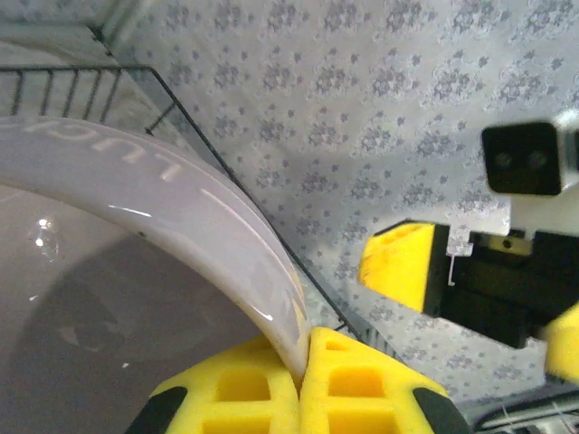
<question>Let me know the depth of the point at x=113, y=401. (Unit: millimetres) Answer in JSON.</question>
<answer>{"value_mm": 122}</answer>
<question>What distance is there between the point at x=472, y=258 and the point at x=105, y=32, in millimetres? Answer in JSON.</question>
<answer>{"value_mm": 644}</answer>
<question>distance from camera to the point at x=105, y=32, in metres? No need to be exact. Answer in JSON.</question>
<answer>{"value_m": 0.58}</answer>
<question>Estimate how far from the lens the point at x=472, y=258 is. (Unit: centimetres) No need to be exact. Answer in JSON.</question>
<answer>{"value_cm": 23}</answer>
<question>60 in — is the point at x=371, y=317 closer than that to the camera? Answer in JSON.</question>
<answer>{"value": true}</answer>
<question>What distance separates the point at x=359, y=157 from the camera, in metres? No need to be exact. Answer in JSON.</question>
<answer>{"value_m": 0.58}</answer>
